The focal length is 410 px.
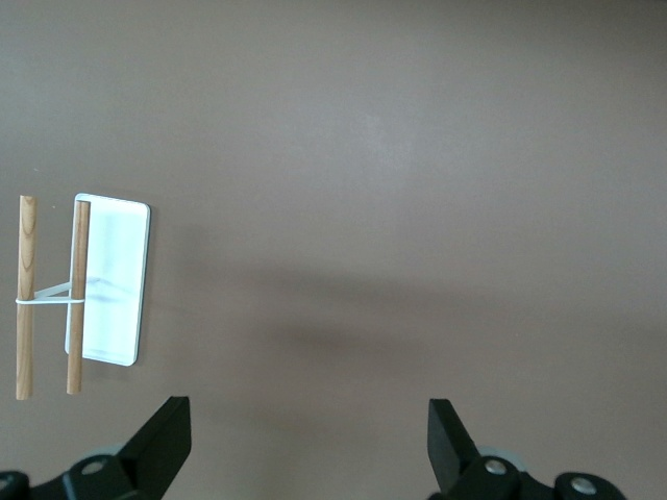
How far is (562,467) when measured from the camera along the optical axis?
0.567 meters

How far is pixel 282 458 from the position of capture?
59.7 cm

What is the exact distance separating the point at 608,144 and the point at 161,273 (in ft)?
2.032

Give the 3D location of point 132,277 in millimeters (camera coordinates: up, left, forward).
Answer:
(-33, 289, 570)

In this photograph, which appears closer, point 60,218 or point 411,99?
point 411,99

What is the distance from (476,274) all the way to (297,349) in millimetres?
268

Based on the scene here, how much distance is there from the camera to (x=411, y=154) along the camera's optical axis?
1.724 ft

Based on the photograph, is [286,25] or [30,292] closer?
[30,292]

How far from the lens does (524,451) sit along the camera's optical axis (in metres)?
0.568

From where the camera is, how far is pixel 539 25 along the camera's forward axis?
1.622ft

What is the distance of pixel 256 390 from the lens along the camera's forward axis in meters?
0.585

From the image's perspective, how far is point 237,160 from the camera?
54.3 centimetres

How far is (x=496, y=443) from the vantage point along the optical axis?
56.9 cm

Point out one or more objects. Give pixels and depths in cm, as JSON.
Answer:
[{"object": "rack", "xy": [107, 279], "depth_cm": 57.3}]

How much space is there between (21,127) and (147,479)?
635 mm

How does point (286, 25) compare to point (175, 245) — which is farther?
point (175, 245)

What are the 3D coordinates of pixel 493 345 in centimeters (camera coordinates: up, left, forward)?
(-12.4, -21.4, 55.1)

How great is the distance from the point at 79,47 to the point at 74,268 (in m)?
0.305
